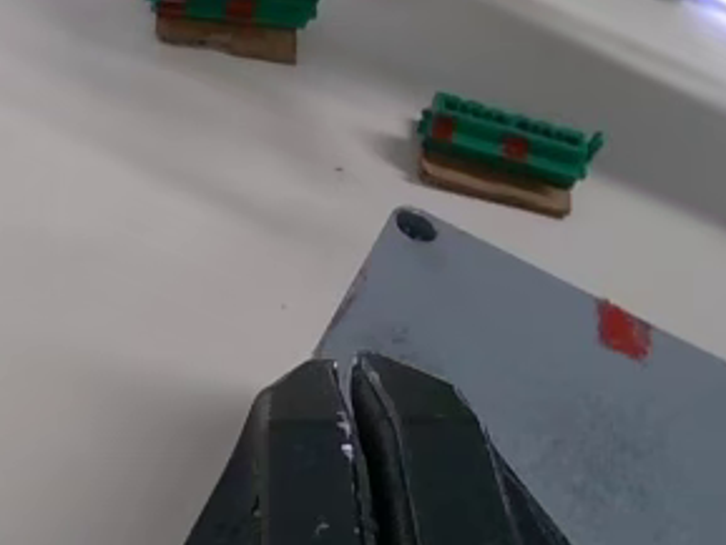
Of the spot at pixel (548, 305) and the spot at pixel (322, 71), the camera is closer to the spot at pixel (548, 305).
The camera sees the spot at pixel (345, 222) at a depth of 9.7 inches.
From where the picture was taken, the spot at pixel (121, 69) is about 10.2 inches away.
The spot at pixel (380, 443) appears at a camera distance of 3.0 inches.
